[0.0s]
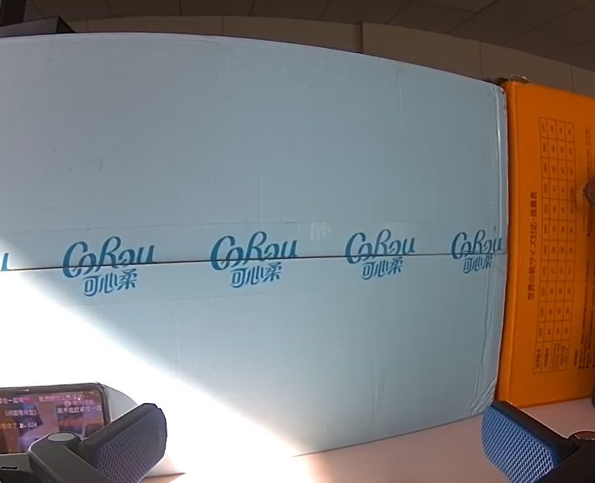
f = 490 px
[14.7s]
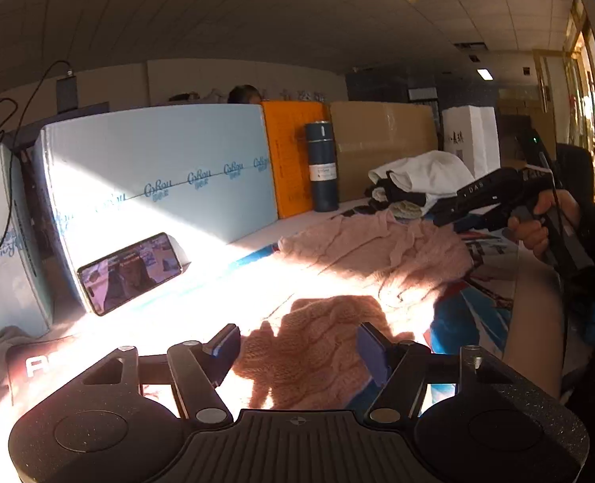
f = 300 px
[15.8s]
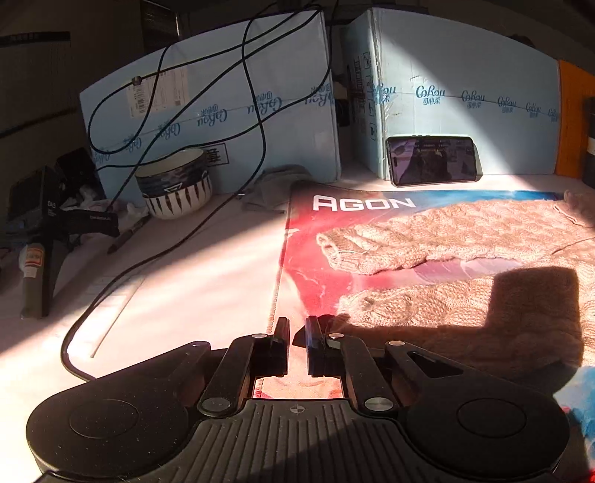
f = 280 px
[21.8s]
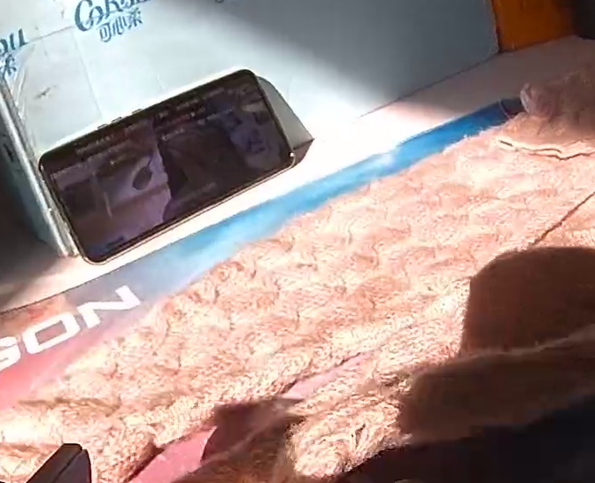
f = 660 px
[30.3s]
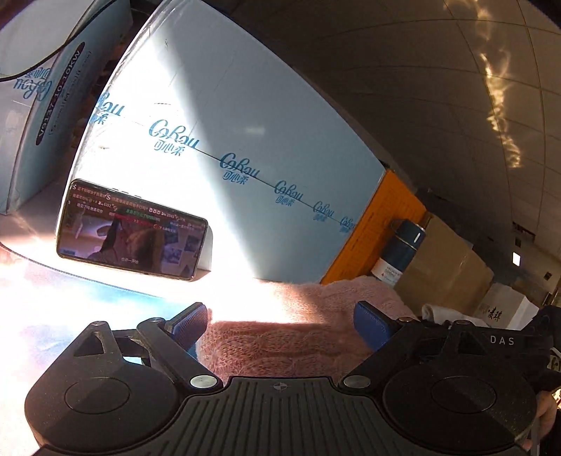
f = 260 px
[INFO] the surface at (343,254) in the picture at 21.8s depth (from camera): 29.4 centimetres
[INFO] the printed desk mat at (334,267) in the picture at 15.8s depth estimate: 23.0 centimetres
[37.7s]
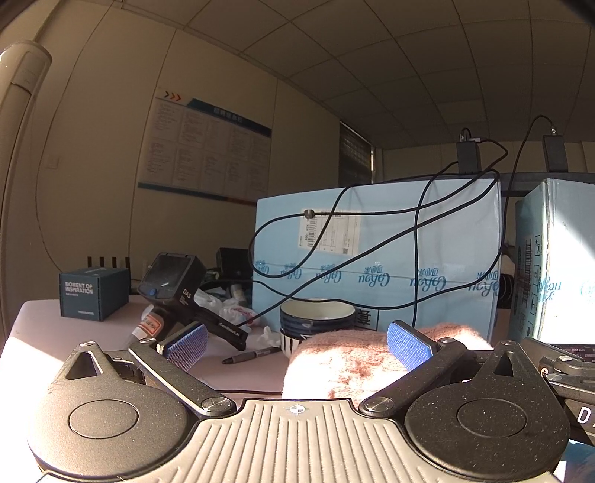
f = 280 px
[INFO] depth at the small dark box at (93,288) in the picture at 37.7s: 45.0 centimetres
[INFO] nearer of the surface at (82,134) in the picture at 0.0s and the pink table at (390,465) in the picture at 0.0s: the surface at (82,134) in the picture at 0.0s
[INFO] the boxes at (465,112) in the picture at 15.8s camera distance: 34.8 centimetres
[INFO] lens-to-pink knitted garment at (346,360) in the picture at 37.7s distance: 22.6 centimetres
